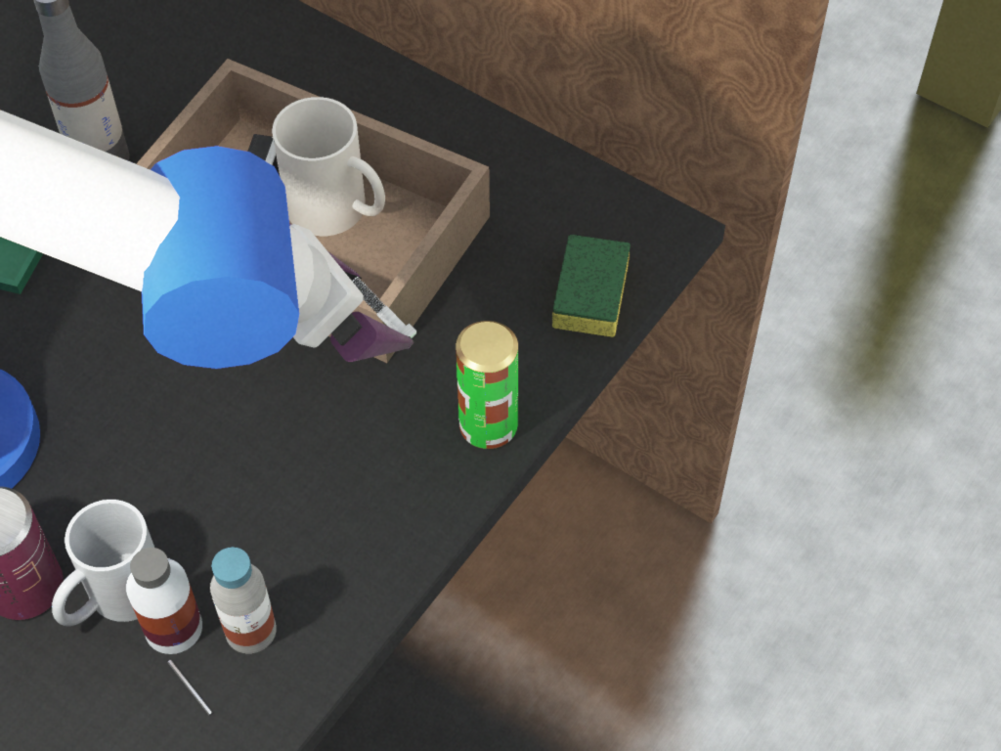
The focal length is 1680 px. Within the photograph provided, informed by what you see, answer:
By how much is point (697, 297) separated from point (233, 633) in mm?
804

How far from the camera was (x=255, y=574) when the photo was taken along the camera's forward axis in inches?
53.04

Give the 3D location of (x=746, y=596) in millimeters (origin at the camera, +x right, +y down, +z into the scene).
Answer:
(335, 301, 2289)

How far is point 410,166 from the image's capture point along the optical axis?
1.656m

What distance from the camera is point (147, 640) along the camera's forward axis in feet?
4.648

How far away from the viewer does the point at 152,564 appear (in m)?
1.332

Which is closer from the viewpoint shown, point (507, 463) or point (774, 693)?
point (507, 463)

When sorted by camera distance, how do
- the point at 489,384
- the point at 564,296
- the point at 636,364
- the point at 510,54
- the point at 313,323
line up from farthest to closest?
the point at 636,364 → the point at 510,54 → the point at 564,296 → the point at 489,384 → the point at 313,323

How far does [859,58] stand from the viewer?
2841 mm

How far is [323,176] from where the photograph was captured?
1.584 meters

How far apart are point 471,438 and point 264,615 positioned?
0.257 m

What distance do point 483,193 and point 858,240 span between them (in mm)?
1153

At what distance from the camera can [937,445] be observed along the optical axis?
95.29 inches

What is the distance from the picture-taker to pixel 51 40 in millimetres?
1557

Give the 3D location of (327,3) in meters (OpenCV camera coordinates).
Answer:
(-0.206, -0.444, 2.007)

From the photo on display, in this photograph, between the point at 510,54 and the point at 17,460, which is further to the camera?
the point at 510,54

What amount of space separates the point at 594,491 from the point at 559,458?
0.240 feet
